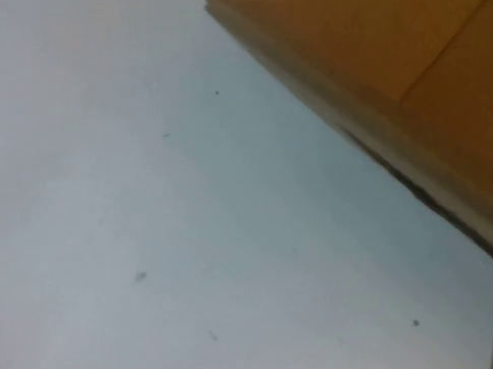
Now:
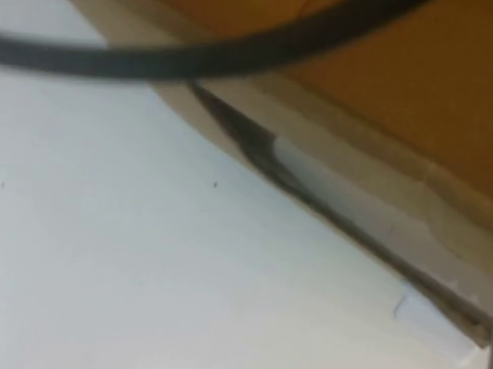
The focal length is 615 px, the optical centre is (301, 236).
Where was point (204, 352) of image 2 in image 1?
[422, 253]
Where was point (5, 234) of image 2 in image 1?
[225, 137]
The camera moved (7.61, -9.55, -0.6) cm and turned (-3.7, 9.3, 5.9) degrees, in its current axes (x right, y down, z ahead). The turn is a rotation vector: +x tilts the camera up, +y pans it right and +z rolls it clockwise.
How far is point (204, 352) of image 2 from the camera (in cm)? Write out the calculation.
Same point in image 1: (422, 253)
Lens distortion: small
With the camera's turn undone = (422, 253) rotated by (3.7, -9.3, -5.9) degrees = (320, 206)
Shift in y = 206 - 352 = -146 px
Pixels from centre = 206 - 236 = -30 px
Depth = (focal length × move down - pixels from centre × move ahead) / shift = (615 × (-9.55) - (-30) × (-0.6)) / (-146) = (-5873.25 - 18) / (-146) = -5891.25 / (-146) = 40.4 cm
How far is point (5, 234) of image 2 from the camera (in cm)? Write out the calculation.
Same point in image 1: (225, 137)
Lens distortion: small
With the camera's turn undone = (225, 137) rotated by (3.7, -9.3, -5.9) degrees = (107, 106)
Shift in y = 106 - 234 = -128 px
Pixels from centre = 106 - 236 = -130 px
Depth = (focal length × move down - pixels from centre × move ahead) / shift = (615 × (-9.55) - (-130) × (-0.6)) / (-128) = (-5873.25 - 78) / (-128) = -5951.25 / (-128) = 46.5 cm
